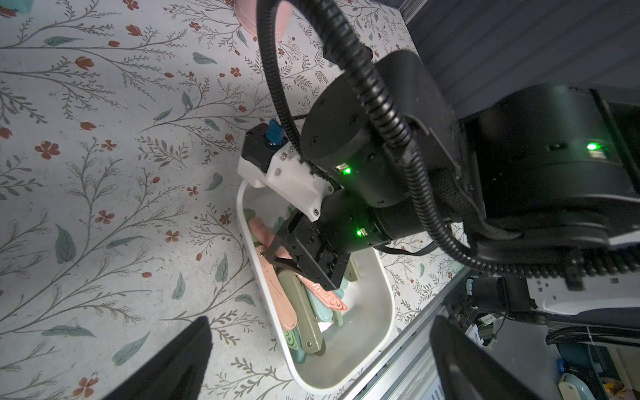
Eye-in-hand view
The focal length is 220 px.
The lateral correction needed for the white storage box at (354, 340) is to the right.
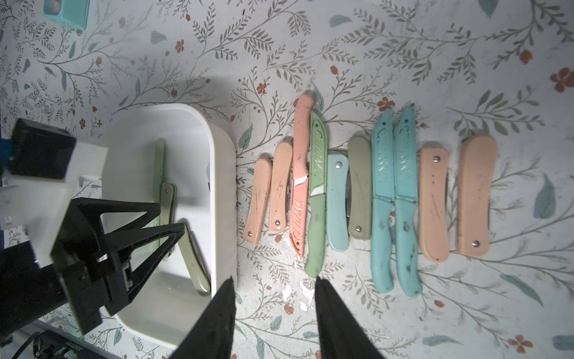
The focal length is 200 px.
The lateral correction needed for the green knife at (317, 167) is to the right.
